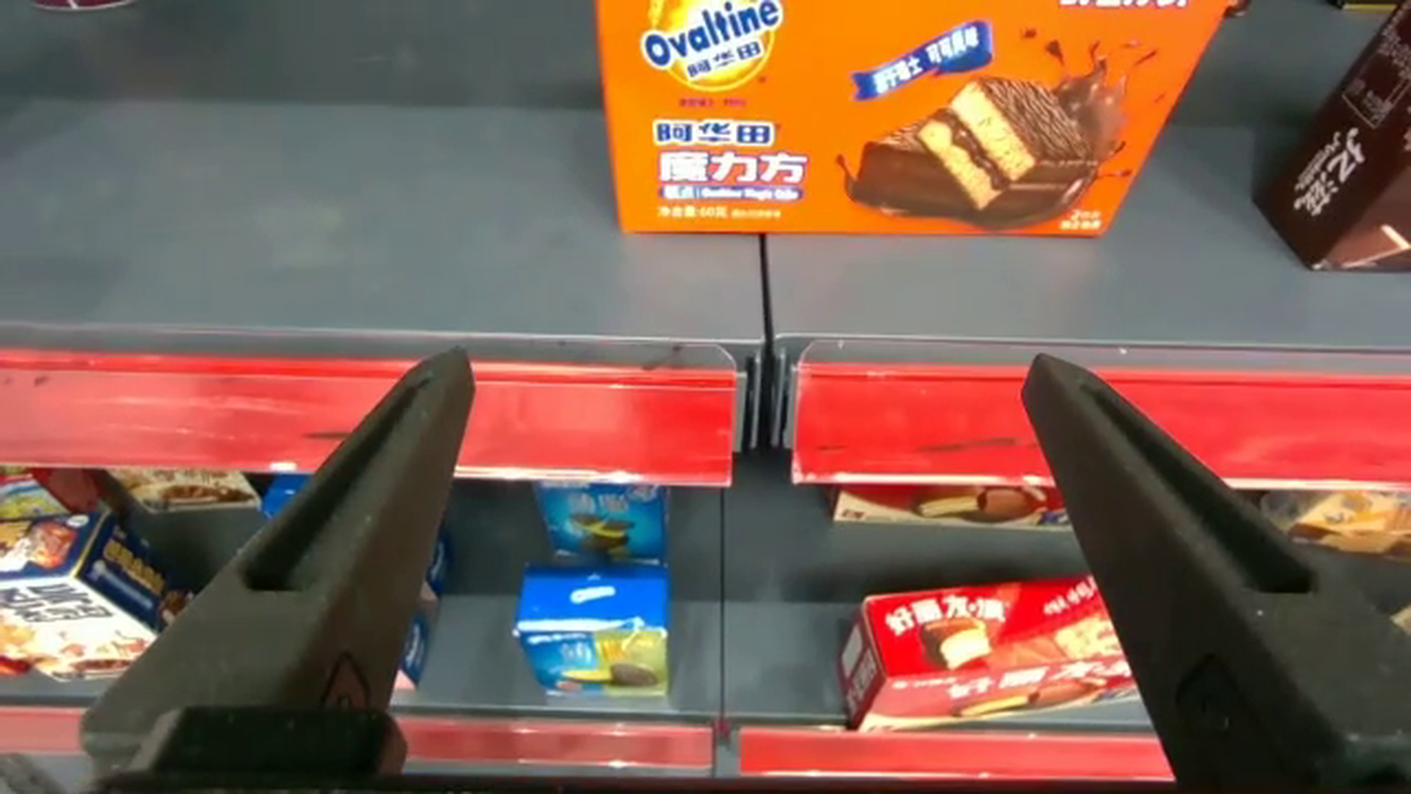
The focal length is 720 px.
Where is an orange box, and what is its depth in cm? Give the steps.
Position in the image: (905, 111)
Opposite edges: (607, 119), (1165, 119)
Span in pixels = 1165 - 607 = 558 px
Real span ≈ 17.7 cm
Depth = focal length × real span / span in pixels = 720 × 17.7 / 558 = 22.8 cm
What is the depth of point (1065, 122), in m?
0.229
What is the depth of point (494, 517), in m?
0.654
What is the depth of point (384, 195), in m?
0.280
